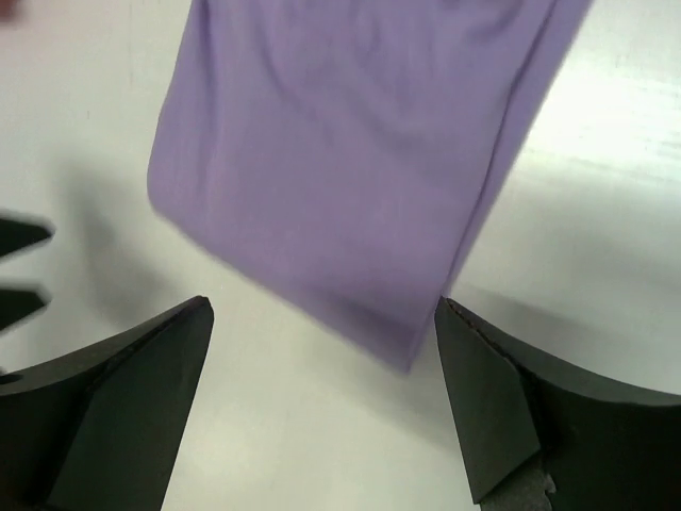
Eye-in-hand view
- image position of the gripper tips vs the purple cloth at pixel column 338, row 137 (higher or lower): lower
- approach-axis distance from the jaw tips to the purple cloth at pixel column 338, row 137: 11.6 centimetres
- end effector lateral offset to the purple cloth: right: 0.4 centimetres
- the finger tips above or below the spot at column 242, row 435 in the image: above
